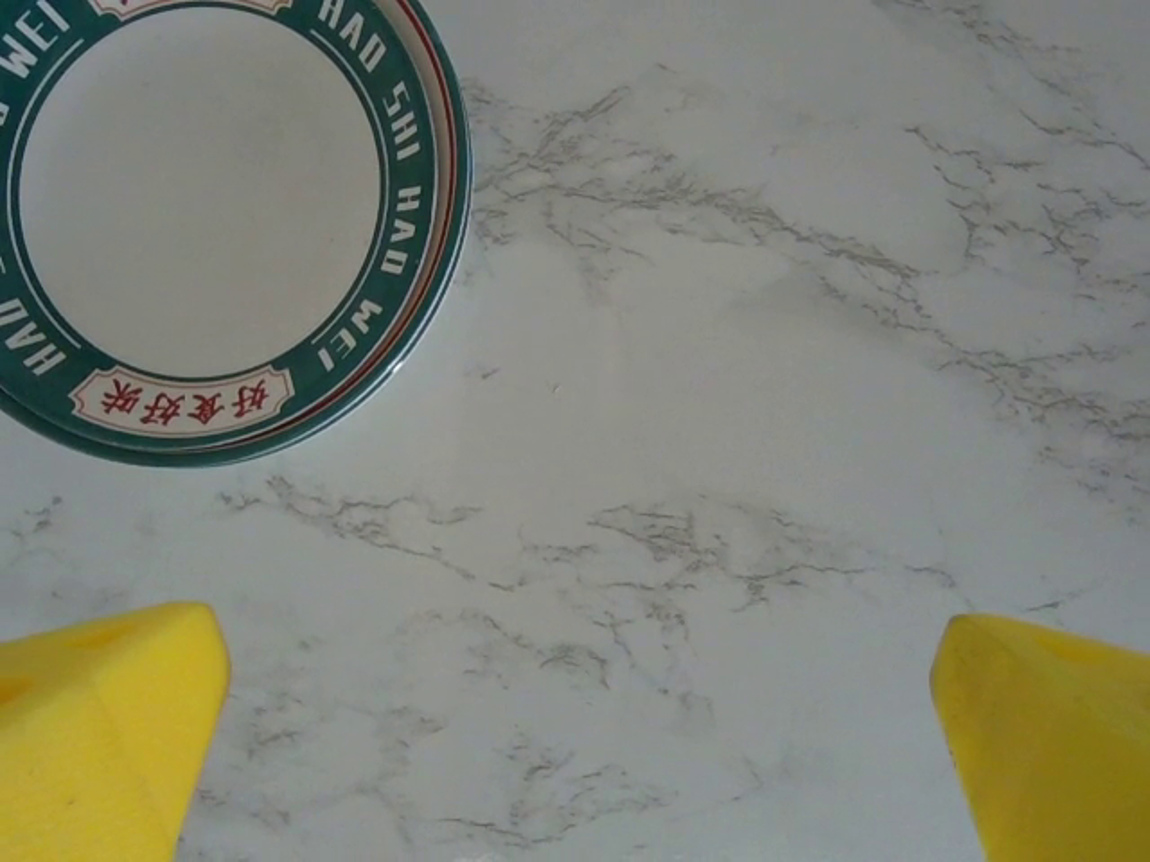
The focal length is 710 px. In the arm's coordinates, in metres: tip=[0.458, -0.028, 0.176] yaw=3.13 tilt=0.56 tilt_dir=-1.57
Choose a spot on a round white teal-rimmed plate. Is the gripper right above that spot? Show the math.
Round white teal-rimmed plate: at (238, 187)
Where the gripper would land: (586, 530)
Offset right in the image ~ -0.122 m
Offset up in the image ~ 0.119 m
Image right, in the arm's axes = (cos(yaw), sin(yaw)) = (cos(3.13), sin(3.13)) = (-1.000, 0.012)
Image up, in the arm's axes = (-sin(yaw), cos(yaw)) = (-0.012, -1.000)
Move = offset right * image right + offset up * image up = -0.122 * (-1.000, 0.012) + 0.119 * (-0.012, -1.000) = (0.121, -0.120) m
Target = tip + move = (0.458, -0.028) + (0.121, -0.120) = (0.579, -0.148) m
Length of the move = sqrt(0.121**2 + (-0.120)**2) = 0.170 m
Lined up (within 0.02 m)? 0.170 >= 0.02, so no
